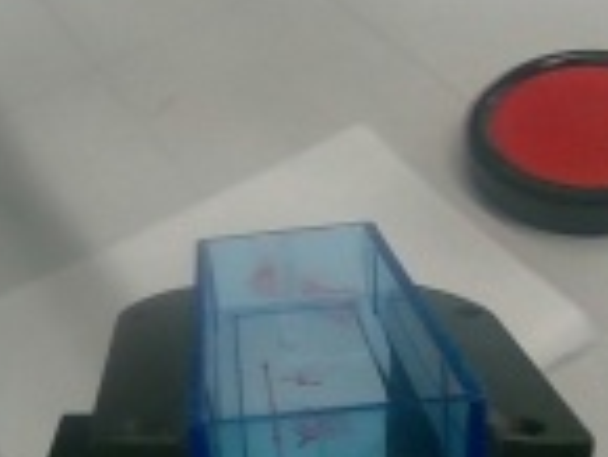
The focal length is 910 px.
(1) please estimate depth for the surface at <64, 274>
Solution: Estimated at 27.7cm.
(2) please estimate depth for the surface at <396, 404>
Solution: Estimated at 7.9cm.
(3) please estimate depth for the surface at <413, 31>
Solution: Estimated at 34.2cm.
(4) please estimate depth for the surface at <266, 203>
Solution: Estimated at 28.9cm.
